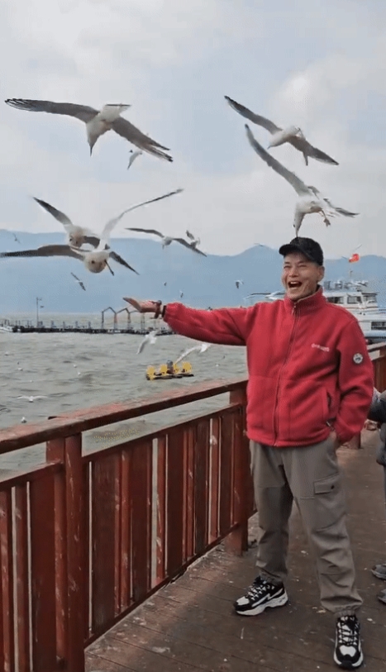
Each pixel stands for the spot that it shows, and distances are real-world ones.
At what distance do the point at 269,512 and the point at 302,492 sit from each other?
0.25 m

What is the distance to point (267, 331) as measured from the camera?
2154 millimetres

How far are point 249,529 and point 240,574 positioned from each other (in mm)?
586

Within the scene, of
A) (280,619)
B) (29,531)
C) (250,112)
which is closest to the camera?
(29,531)

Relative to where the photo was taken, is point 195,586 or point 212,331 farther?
point 195,586

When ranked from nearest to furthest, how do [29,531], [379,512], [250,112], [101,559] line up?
[29,531] < [101,559] < [379,512] < [250,112]

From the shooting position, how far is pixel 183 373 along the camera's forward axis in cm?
5344

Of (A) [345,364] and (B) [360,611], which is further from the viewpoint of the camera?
(B) [360,611]

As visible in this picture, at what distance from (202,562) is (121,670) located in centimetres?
86

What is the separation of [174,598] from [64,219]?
4.41 metres

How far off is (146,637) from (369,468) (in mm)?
2842

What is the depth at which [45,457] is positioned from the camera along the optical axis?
1696mm

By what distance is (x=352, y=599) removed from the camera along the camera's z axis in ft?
6.93

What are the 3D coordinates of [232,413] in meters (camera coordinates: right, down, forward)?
(0.19, 0.37, 2.80)

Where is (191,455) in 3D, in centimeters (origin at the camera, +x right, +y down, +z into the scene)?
(-1, 50, 248)

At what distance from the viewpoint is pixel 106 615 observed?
6.57ft

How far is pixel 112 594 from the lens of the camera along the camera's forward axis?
2027mm

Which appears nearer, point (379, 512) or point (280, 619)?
point (280, 619)

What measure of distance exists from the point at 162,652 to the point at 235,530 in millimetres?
873

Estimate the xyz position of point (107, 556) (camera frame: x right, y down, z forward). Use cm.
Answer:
(-29, 74, 198)

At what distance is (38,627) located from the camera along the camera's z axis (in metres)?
1.70

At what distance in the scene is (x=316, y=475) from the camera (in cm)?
207

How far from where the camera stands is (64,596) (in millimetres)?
1763
